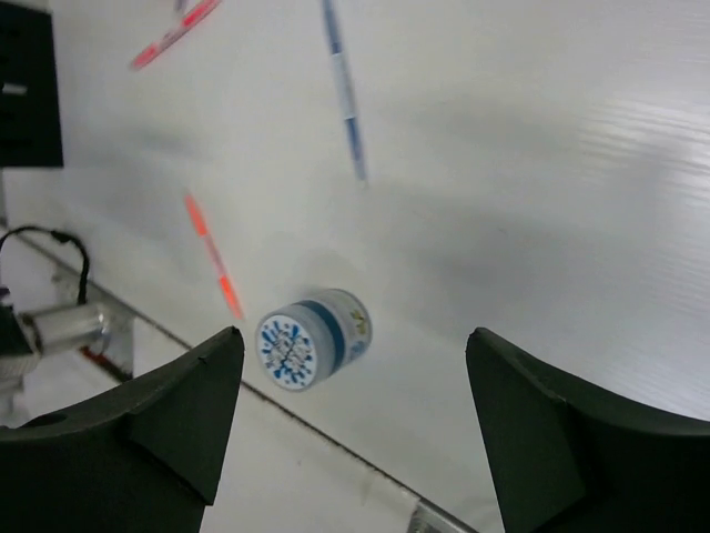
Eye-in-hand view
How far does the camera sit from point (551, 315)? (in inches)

11.2

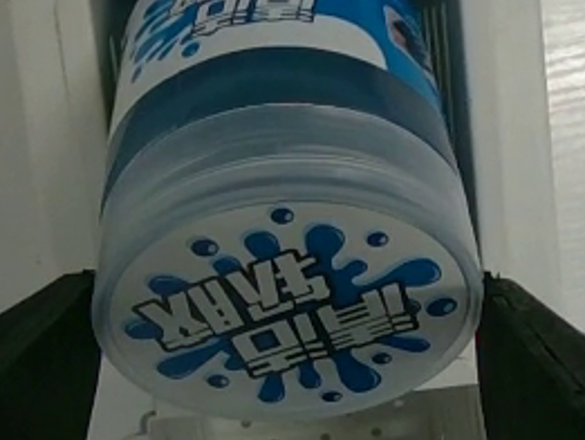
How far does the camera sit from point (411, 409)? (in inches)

11.8

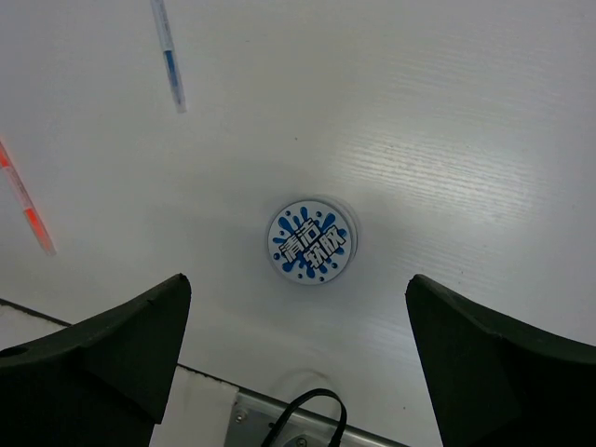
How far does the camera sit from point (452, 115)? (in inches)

11.3

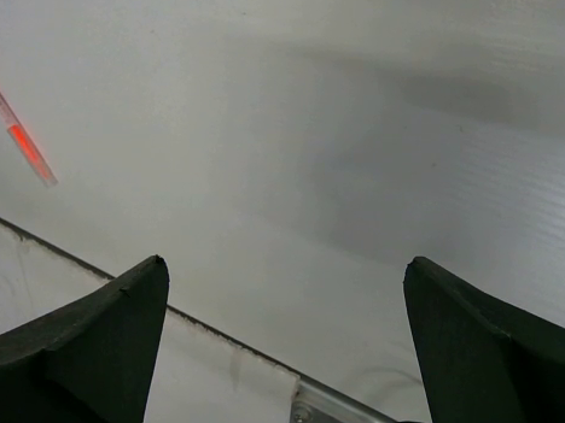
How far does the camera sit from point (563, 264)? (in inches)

7.8

